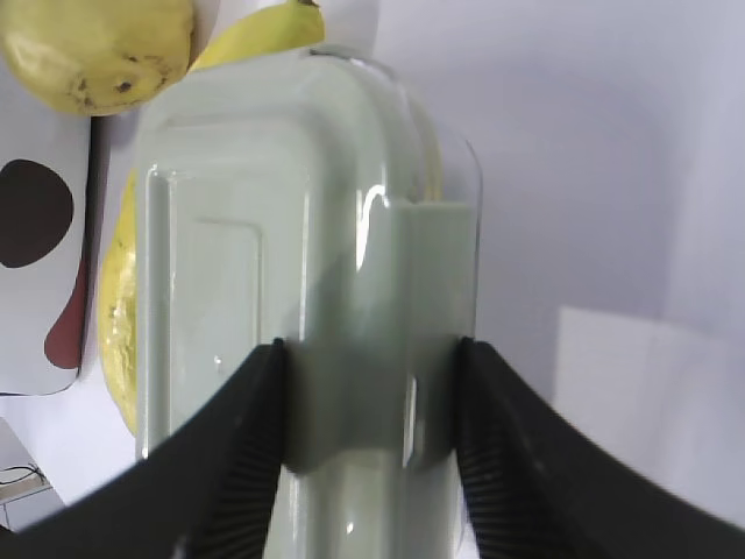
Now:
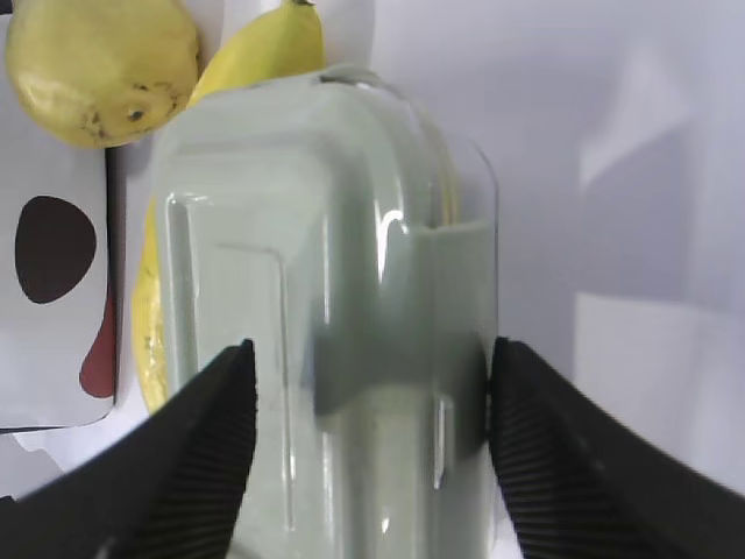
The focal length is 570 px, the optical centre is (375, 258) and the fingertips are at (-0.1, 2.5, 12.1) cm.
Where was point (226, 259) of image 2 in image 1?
[205, 233]
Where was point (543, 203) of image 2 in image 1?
[528, 206]
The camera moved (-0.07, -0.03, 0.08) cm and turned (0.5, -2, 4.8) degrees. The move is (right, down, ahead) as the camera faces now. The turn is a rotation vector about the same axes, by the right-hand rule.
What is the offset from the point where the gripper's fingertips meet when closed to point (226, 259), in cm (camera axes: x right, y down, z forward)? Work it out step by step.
Same point in image 1: (205, 233)
Lens distortion: small
Corrected for the turn = (205, 233) rotated by (-0.5, 2, -4.8) degrees = (225, 252)
Disparity in y = 252 - 259 = -7 px, too small to triangulate
Depth ≈ 13.0 cm
Right of the camera = (x - centre x) × depth / focal length = (226 - 375) × 13.0 / 570 = -3.4 cm
Down from the camera = (y - centre y) × depth / focal length = (259 - 258) × 13.0 / 570 = 0.0 cm
From the fingertips = (right, down, depth) - fingertips = (-3.4, 0.0, 13.0) - (-0.1, 2.5, 12.1) = (-3.3, -2.5, 0.9) cm
Is that point where the fingertips would close? no
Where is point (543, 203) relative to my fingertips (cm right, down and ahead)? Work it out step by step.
Same point in image 1: (528, 206)
Lens distortion: small
Corrected for the turn = (528, 206) rotated by (-0.5, 2, -4.8) degrees = (545, 197)
Disparity in y = 197 - 203 = -6 px, too small to triangulate
Depth ≈ 14.5 cm
Right of the camera = (x - centre x) × depth / focal length = (543 - 375) × 14.5 / 570 = 4.3 cm
Down from the camera = (y - centre y) × depth / focal length = (203 - 258) × 14.5 / 570 = -1.4 cm
From the fingertips = (right, down, depth) - fingertips = (4.3, -1.4, 14.5) - (-0.1, 2.5, 12.1) = (4.4, -3.9, 2.4) cm
Is that point where the fingertips would close? no
